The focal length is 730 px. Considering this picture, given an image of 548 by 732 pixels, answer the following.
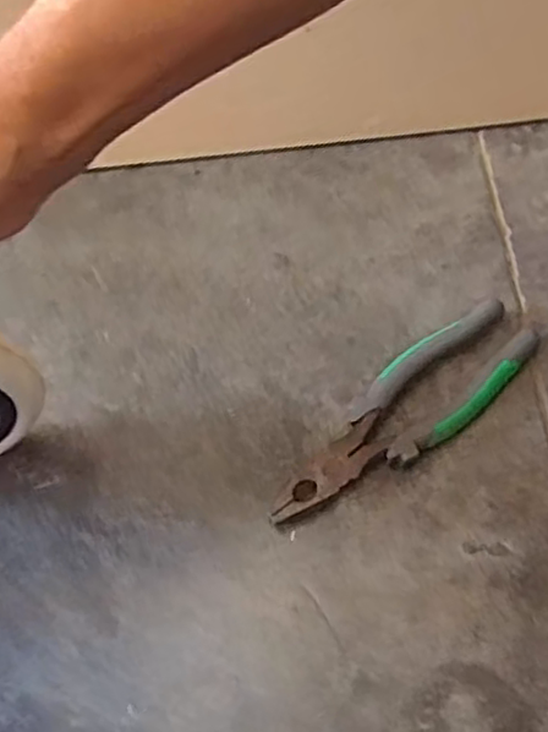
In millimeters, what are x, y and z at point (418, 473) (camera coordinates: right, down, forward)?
(90, 67, 446)

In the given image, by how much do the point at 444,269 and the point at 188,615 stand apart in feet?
0.96

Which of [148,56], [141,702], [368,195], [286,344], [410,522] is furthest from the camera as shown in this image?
[368,195]

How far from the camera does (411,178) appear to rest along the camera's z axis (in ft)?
1.86

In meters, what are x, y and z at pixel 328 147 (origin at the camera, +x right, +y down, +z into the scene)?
(0.043, -0.165, 0.581)

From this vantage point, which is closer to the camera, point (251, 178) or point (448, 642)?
point (448, 642)

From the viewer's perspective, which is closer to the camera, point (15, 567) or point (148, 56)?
point (148, 56)

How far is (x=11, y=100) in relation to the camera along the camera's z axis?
9.91 inches

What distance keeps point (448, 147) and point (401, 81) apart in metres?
0.07

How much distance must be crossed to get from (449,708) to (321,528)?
126 millimetres

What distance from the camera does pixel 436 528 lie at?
1.411 ft

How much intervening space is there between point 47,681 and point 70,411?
0.17m

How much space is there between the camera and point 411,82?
0.54 metres

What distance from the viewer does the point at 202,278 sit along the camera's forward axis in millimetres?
534

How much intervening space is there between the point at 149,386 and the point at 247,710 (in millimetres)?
214

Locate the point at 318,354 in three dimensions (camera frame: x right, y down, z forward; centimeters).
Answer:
(3.0, -0.7, 49.4)

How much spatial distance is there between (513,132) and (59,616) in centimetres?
47.9

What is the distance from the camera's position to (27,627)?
1.378 ft

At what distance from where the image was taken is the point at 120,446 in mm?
472

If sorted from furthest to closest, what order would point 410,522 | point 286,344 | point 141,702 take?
point 286,344 > point 410,522 > point 141,702

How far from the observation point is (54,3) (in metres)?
0.25

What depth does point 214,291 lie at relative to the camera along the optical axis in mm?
528

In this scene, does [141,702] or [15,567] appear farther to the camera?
[15,567]
